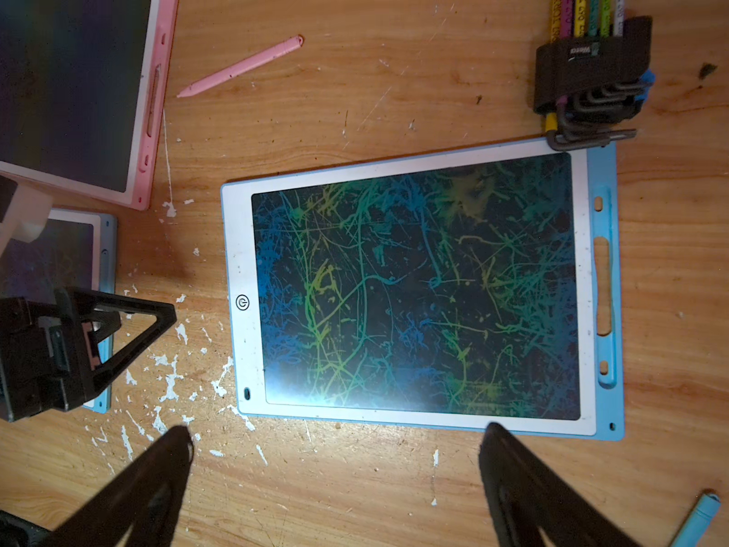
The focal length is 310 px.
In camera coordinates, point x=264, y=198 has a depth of 24.9 centimetres.
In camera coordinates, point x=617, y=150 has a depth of 20.9 centimetres.
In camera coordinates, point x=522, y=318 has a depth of 22.2 centimetres.
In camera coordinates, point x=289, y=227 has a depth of 24.7 centimetres.
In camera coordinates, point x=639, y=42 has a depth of 18.5 centimetres.
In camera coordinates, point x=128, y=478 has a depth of 6.8 centimetres.
